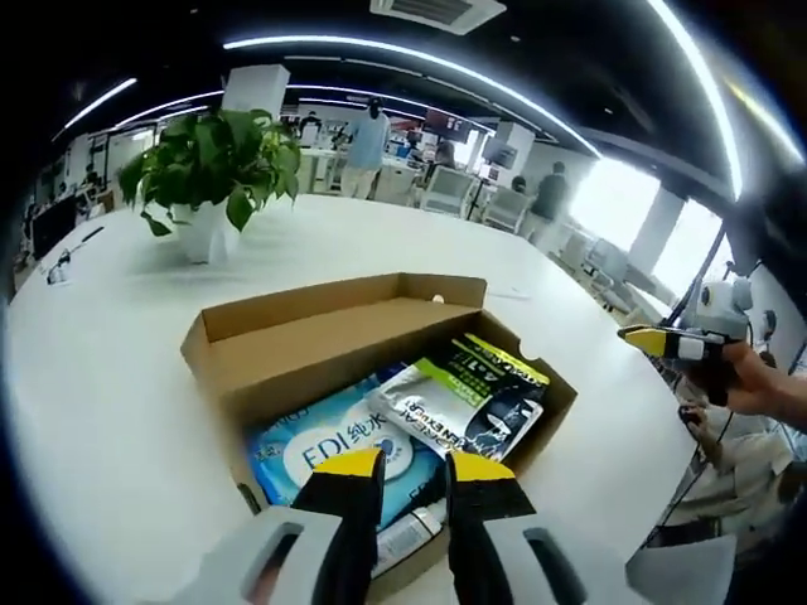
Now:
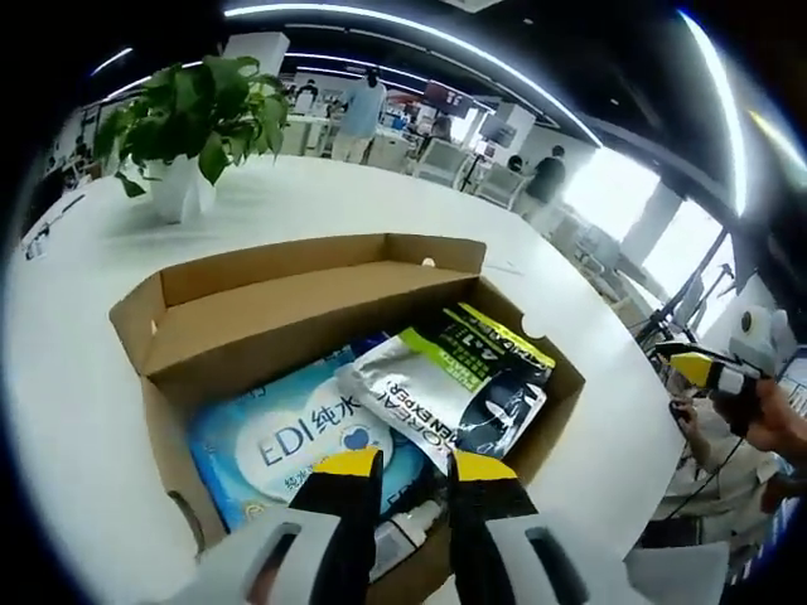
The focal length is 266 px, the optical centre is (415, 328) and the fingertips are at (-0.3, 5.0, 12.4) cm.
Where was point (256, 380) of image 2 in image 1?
[299, 402]
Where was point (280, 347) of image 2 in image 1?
[321, 376]
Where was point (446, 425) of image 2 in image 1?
[455, 433]
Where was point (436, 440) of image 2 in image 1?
[447, 445]
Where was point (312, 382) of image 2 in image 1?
[345, 404]
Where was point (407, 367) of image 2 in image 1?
[422, 389]
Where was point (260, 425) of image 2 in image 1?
[305, 438]
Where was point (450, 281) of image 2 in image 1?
[457, 316]
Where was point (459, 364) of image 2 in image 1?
[465, 386]
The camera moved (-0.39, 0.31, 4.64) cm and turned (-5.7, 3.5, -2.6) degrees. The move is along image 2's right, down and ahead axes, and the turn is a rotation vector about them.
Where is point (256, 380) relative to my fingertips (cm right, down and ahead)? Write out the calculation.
Match in image 1: (299, 402)
Lens distortion: too large to triangulate
Estimated depth ~ 14.9 cm
Right of the camera ~ -10.4 cm
Down from the camera ~ 3.4 cm
Offset = (right, down, depth) - fingertips = (-10.4, 3.4, 14.9) - (-0.3, 5.0, 12.4) = (-10.1, -1.6, 2.5) cm
If I closed now, would that point be between the fingertips? no
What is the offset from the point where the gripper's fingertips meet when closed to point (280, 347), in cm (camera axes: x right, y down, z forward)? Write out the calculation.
Match in image 1: (321, 376)
Lens distortion: too large to triangulate
Estimated depth ~ 14.9 cm
Right of the camera ~ -8.3 cm
Down from the camera ~ 1.2 cm
Offset = (right, down, depth) - fingertips = (-8.3, 1.2, 14.9) - (-0.3, 5.0, 12.4) = (-8.0, -3.8, 2.5) cm
If I closed now, would that point be between the fingertips? no
